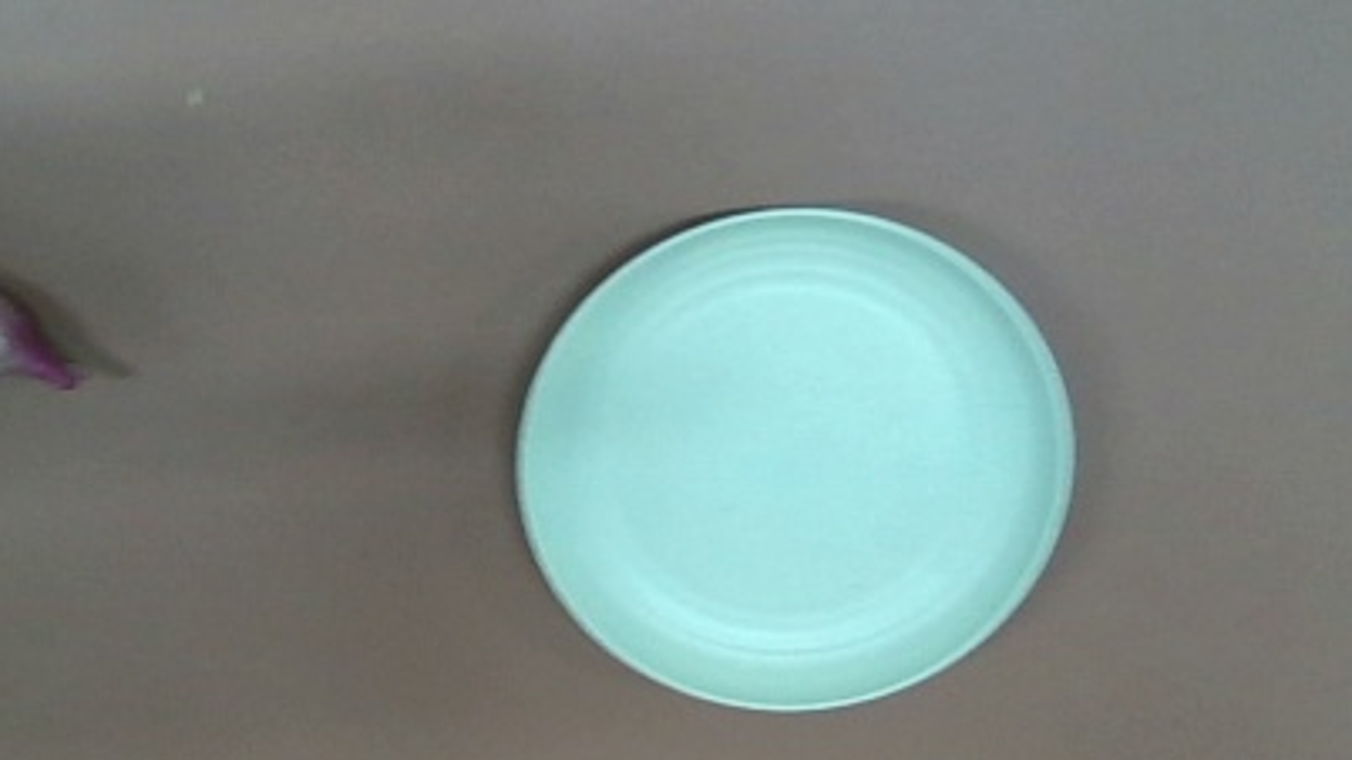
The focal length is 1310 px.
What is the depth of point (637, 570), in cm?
57.2
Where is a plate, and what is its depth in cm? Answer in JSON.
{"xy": [795, 448], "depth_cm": 54.8}
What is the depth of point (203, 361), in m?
0.558
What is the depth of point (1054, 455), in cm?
52.6
